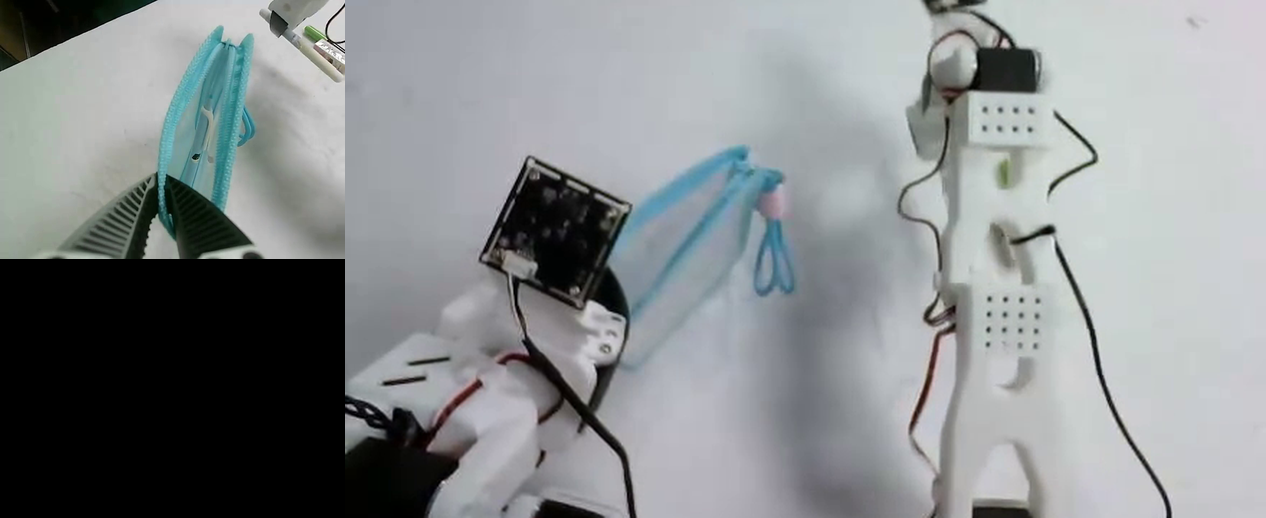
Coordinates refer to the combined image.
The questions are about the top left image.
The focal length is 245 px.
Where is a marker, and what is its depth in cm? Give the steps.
Position in the image: (318, 35)
Opposite edges: (305, 27), (321, 39)
Apparent size = √((321 - 305)² + (39 - 27)²) = 20 px
Real size ≈ 2.5 cm
Depth = focal length × real size / apparent size = 245 × 2.5 / 20 = 30.6 cm
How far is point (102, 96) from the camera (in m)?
0.341
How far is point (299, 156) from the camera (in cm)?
27.7
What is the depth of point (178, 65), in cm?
33.7
